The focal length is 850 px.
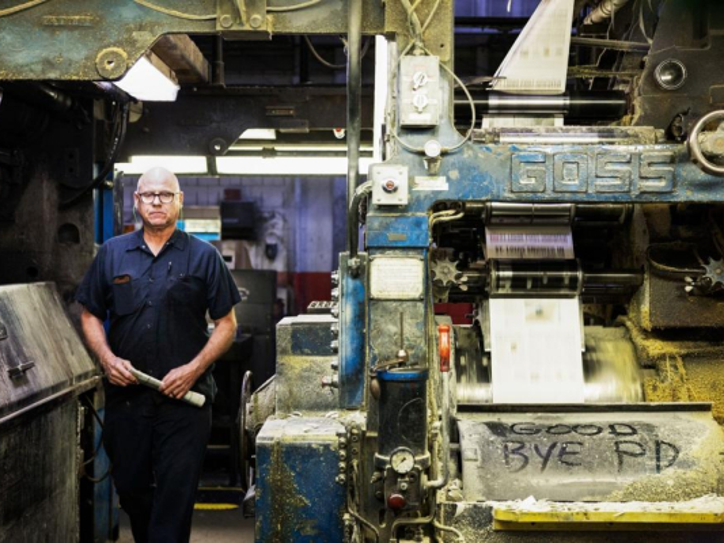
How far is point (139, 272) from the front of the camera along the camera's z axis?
3700 millimetres

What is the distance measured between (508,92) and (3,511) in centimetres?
262

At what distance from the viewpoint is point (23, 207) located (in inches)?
193

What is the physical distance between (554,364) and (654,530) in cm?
73

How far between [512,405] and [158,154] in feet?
11.2

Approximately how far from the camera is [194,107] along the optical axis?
18.4ft

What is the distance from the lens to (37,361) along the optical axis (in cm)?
390

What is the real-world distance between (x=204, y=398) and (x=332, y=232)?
9017 millimetres

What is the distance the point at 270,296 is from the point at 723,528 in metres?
5.64

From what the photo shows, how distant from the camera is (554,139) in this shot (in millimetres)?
3011

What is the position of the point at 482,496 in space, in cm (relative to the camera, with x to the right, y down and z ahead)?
(41, 76, 286)

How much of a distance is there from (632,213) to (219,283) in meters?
1.79

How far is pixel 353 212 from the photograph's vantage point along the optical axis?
2.82 metres

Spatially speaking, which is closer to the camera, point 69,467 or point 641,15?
point 641,15

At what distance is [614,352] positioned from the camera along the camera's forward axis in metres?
3.43

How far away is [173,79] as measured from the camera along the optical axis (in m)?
4.86

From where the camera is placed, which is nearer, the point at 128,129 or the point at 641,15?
the point at 641,15

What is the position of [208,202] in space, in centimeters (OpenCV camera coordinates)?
(-229, -102, 1262)

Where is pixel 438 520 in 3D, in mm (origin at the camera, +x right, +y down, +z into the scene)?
(246, 808, 2746)

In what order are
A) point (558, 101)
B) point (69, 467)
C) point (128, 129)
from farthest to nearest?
1. point (128, 129)
2. point (69, 467)
3. point (558, 101)

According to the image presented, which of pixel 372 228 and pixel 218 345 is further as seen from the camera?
pixel 218 345

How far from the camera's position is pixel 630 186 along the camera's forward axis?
2.76 meters

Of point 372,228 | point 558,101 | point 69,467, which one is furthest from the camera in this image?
point 69,467
